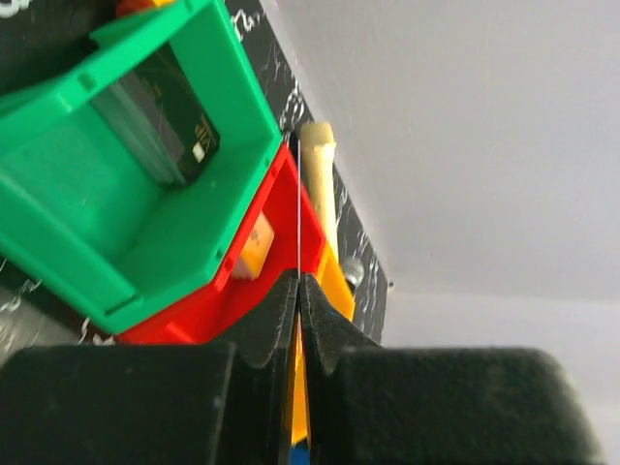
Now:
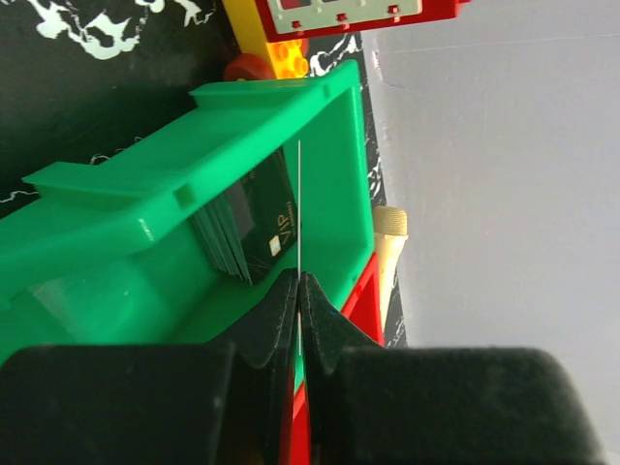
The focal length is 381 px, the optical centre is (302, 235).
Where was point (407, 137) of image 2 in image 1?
[315, 56]
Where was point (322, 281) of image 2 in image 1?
[241, 169]
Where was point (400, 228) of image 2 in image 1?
[326, 137]
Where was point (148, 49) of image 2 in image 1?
[43, 5]
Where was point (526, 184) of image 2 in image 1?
[426, 73]
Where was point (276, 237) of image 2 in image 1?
[198, 145]
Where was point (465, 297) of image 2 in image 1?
[411, 195]
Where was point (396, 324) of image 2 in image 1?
[359, 235]
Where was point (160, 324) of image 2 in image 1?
[120, 227]
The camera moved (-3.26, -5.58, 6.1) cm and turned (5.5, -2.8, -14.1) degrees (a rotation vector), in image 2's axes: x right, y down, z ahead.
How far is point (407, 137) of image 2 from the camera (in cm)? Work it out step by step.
In image 1: (315, 56)
Lens distortion: small
Without the rotation = (315, 56) rotated by (-5.5, 2.8, 14.1) degrees = (370, 108)
Shift in x = 370 - 407 = -37 px
Pixels from centre = 370 - 302 = 68 px
Depth = (focal length * move right - pixels from centre * move ahead) / shift = (381 * (-3.26) - 68 * 6.1) / (-37) = (-1242.06 - 414.8) / (-37) = -1656.86 / (-37) = 44.8 cm
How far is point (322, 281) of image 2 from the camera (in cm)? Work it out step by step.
In image 1: (241, 169)
Lens distortion: small
Without the rotation = (241, 169) rotated by (-5.5, 2.8, 14.1) degrees = (274, 196)
Shift in y = 196 - 281 = -85 px
Pixels from centre = 196 - 235 = -39 px
Depth = (focal length * move down - pixels from centre * move ahead) / shift = (381 * (-5.58) - (-39) * 6.1) / (-85) = (-2125.98 - (-237.9)) / (-85) = -1888.08 / (-85) = 22.2 cm
